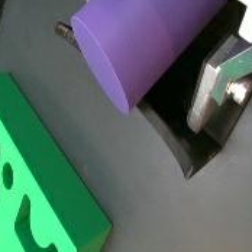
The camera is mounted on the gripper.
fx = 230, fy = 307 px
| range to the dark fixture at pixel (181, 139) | 13 cm |
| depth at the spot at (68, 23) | 26 cm |
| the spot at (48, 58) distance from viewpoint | 28 cm |
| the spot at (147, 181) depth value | 21 cm |
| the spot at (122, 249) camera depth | 23 cm |
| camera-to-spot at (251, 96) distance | 16 cm |
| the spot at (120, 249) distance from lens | 23 cm |
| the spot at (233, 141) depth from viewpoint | 17 cm |
